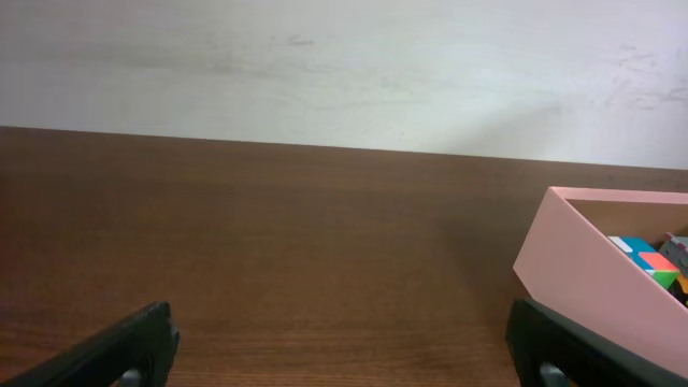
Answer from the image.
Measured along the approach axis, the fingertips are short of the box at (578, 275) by 157 mm.
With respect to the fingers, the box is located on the right.
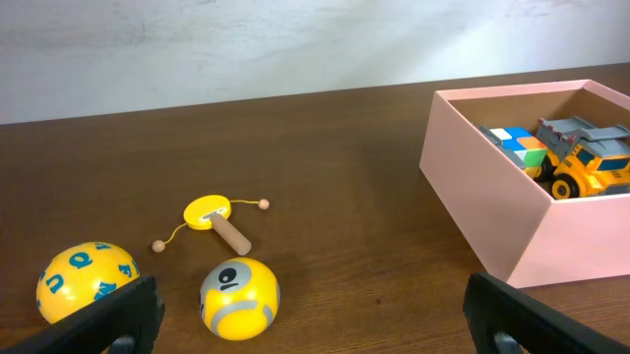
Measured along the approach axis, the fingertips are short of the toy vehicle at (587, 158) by 223 mm.
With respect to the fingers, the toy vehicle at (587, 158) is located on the right.
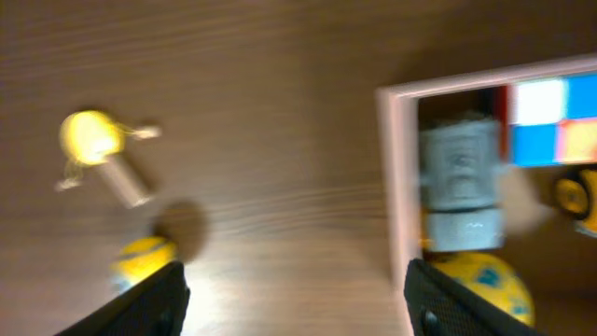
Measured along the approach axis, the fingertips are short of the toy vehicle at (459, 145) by 84 mm.
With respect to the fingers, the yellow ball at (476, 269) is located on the right.
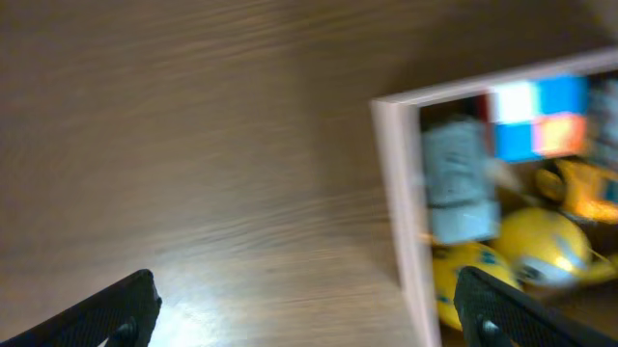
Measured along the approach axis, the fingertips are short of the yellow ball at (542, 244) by 107 mm.
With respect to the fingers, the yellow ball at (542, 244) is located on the right.
